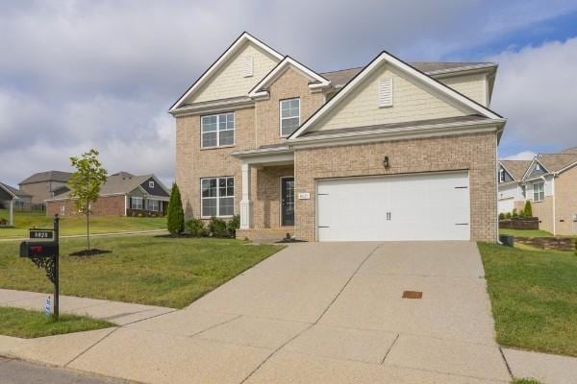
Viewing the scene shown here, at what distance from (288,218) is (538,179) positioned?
25.9m

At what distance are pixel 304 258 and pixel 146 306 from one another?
4.76 metres

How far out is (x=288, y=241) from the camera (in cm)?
1595

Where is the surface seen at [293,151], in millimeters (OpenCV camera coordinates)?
(195, -1508, 17047)

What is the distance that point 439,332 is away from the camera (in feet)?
21.9

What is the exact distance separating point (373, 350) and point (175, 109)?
19348 millimetres

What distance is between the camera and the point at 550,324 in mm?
6742

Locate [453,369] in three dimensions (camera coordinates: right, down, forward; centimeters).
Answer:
(188, 202, 527)

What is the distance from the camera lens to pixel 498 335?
6.45m

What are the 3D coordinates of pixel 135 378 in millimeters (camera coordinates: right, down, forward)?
(-1698, 2071, 5117)

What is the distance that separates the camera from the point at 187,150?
22656 mm

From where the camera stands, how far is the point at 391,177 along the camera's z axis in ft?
49.5

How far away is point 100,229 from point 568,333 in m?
32.1

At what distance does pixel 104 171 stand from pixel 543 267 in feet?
40.9

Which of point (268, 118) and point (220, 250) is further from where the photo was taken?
point (268, 118)

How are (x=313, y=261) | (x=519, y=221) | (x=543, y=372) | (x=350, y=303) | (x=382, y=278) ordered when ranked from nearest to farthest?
(x=543, y=372)
(x=350, y=303)
(x=382, y=278)
(x=313, y=261)
(x=519, y=221)

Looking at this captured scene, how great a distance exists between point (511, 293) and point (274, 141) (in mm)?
13406

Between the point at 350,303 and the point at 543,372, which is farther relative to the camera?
the point at 350,303

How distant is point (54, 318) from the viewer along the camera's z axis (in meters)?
7.23

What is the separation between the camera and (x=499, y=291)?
27.7 ft

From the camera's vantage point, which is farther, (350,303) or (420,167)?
(420,167)

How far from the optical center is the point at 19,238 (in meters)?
25.0

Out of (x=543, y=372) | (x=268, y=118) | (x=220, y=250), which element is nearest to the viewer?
(x=543, y=372)
